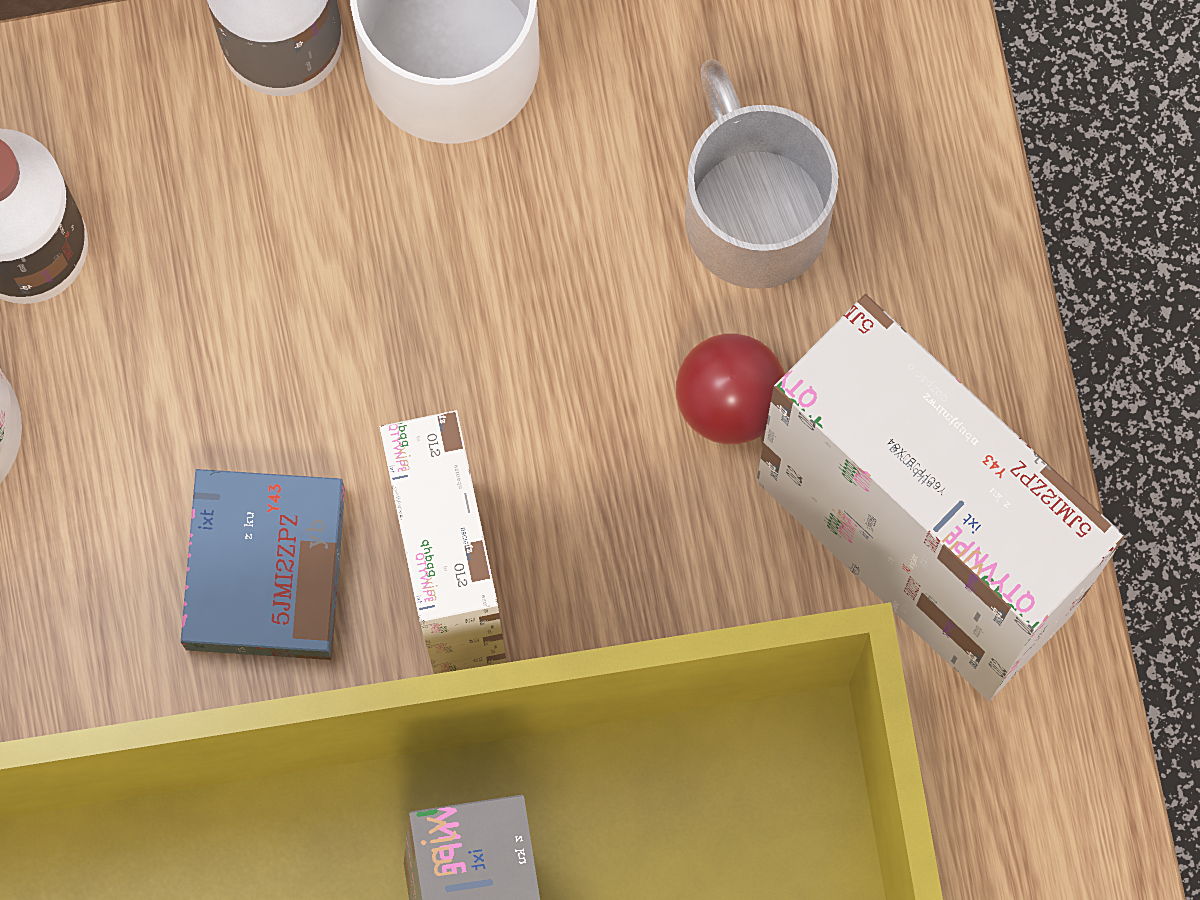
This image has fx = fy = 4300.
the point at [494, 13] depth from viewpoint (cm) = 219
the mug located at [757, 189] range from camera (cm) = 217
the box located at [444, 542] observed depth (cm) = 196
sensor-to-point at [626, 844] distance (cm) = 211
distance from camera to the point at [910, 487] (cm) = 191
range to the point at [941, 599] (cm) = 201
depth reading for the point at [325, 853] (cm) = 210
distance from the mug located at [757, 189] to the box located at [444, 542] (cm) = 31
